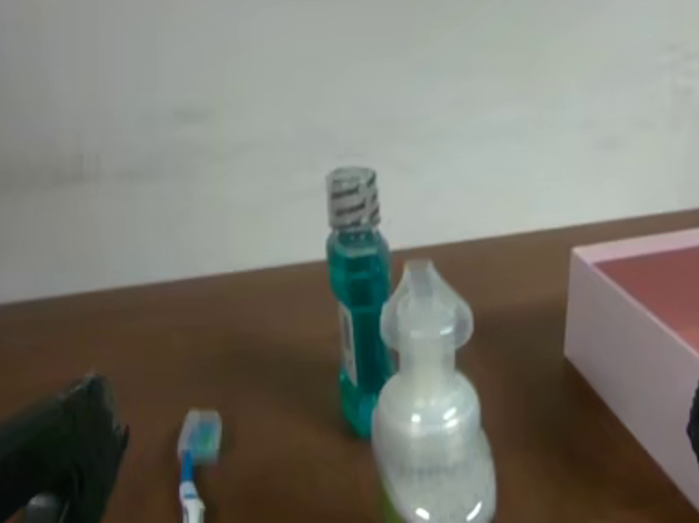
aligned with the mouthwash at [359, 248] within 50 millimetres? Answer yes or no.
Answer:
no
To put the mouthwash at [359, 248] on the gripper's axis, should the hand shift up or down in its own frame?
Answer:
down
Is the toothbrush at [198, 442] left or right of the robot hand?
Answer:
left
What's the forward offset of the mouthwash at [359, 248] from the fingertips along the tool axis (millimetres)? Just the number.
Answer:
242
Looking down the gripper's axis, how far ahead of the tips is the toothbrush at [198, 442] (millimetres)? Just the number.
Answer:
201
